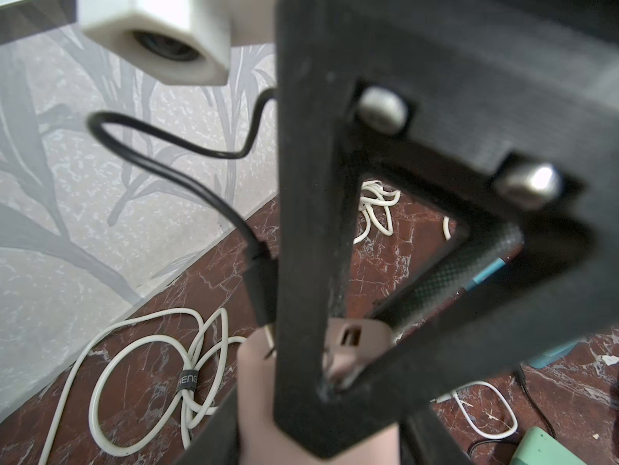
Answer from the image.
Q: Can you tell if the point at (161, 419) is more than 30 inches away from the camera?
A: no
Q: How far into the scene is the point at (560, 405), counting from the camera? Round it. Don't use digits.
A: ten inches
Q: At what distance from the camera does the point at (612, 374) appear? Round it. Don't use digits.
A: ten inches
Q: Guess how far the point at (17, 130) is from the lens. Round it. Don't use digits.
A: thirteen inches
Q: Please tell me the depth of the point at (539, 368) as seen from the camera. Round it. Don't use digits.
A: eleven inches
